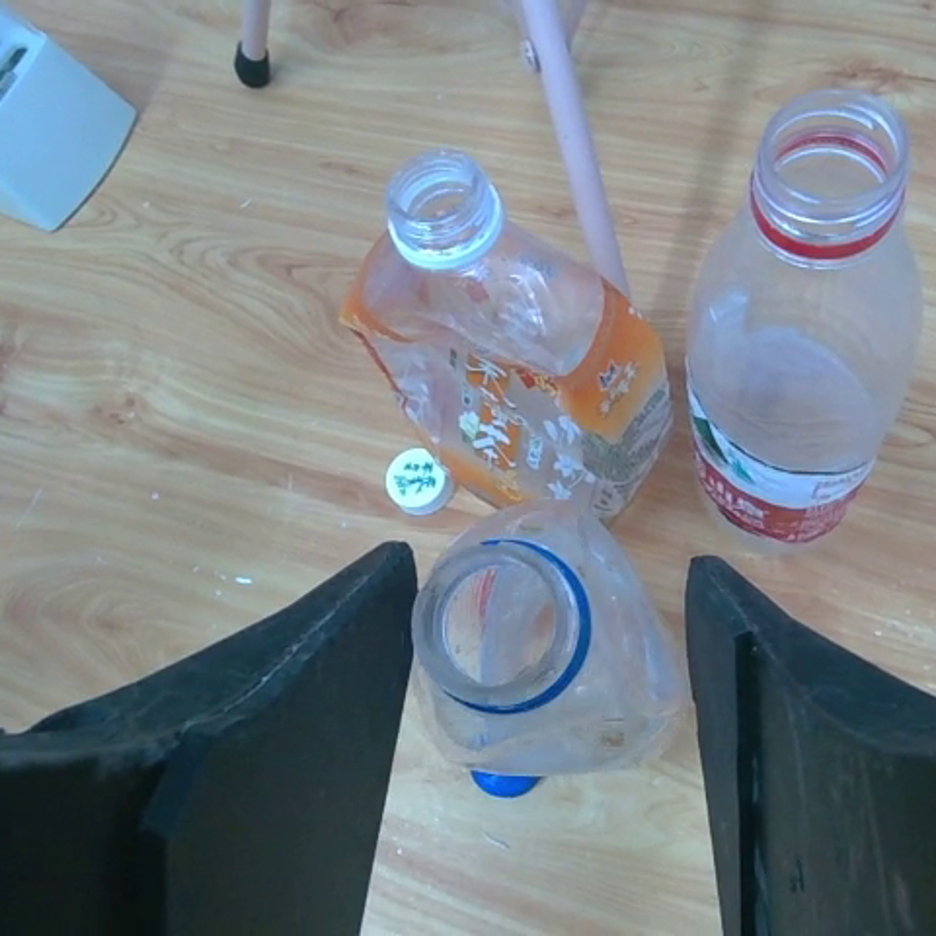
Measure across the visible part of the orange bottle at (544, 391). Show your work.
Physical size ≈ 12.1 cm
Edges: (377, 242), (643, 480)
Size in the image = √((643 - 377)² + (480 - 242)²) = 357 px
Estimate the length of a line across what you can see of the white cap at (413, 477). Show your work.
Physical size ≈ 3.2 cm
Edges: (398, 457), (438, 510)
Size in the image = √((438 - 398)² + (510 - 457)²) = 66 px
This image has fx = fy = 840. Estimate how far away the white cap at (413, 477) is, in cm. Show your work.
Distance from the camera = focal length × physical size / size in the image = 840 × 3.2 / 66 = 40.7 cm
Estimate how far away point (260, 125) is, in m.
0.491
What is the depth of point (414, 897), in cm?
33.9
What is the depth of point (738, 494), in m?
0.289
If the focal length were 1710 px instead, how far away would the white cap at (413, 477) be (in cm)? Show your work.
Distance from the camera = focal length × physical size / size in the image = 1710 × 3.2 / 66 = 82.9 cm
